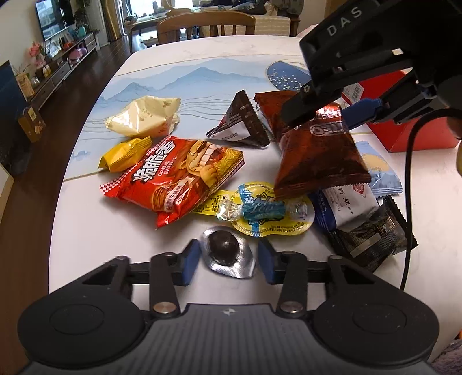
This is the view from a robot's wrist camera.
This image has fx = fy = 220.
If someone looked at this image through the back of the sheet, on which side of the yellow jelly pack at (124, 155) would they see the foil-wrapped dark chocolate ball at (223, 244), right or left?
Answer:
Left.
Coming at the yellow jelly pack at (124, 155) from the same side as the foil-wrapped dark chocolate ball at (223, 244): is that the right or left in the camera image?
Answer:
Right.
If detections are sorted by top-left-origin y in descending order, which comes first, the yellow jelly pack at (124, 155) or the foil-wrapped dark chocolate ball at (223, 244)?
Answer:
The foil-wrapped dark chocolate ball.
